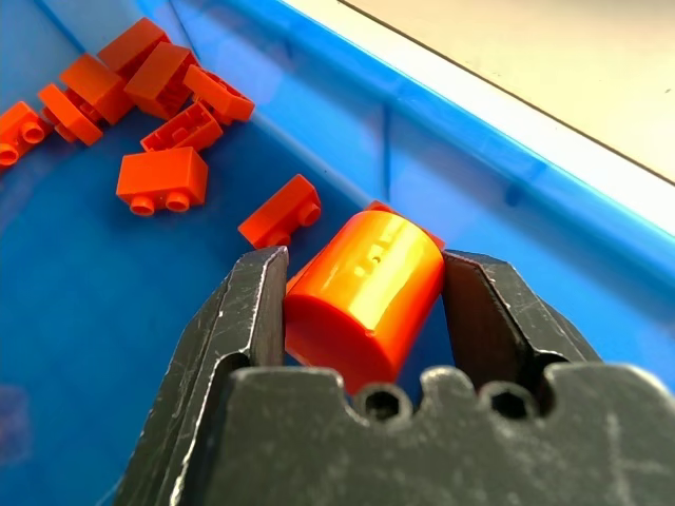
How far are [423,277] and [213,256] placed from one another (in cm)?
10.1

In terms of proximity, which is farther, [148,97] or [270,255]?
[148,97]

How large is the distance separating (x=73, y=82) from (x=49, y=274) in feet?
0.32

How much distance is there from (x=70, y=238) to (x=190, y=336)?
0.16m

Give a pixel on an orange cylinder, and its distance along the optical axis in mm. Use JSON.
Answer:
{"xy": [364, 290], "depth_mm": 88}

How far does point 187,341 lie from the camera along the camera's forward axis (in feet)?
0.22

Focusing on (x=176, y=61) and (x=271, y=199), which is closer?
(x=271, y=199)

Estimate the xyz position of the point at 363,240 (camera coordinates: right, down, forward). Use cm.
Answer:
(0.7, -0.3, 9.8)

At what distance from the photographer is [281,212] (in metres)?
0.16

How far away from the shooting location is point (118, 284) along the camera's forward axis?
173 millimetres

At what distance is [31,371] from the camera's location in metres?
0.16

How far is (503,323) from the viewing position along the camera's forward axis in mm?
68

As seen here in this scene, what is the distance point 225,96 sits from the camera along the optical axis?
180mm

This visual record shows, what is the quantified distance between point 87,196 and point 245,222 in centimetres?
9.5

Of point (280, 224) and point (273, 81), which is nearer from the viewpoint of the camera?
point (280, 224)

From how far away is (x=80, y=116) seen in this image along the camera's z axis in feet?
0.64

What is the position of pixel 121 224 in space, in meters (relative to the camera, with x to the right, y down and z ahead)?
(-0.094, -0.013, 0.186)

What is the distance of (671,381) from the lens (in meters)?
0.11
